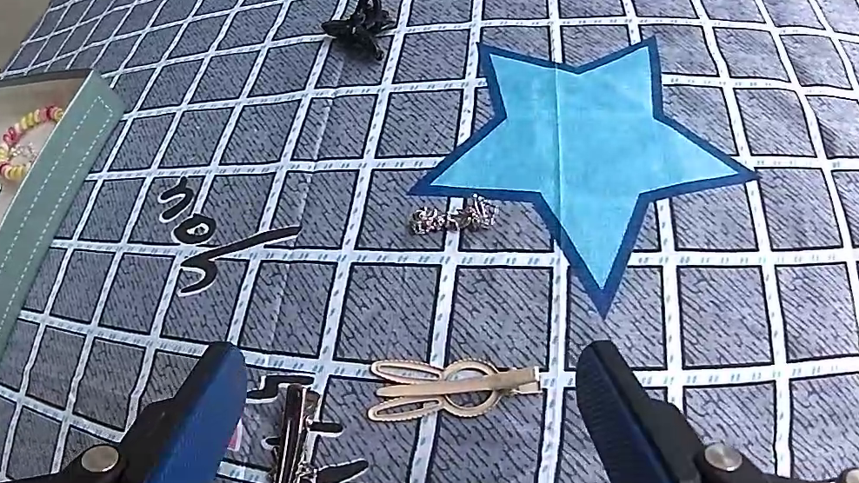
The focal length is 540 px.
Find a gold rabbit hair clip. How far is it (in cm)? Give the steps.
Position in the image: (416, 388)
Endpoints: (377, 390), (539, 390)
Apparent size = 539 - 377 = 162 px
Actual size ≈ 5.2 cm
Depth = focal length · actual size / apparent size = 540 · 5.2 / 162 = 17.3 cm
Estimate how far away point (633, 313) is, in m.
0.16
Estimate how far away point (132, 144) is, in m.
0.27
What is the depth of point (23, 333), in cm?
21.7
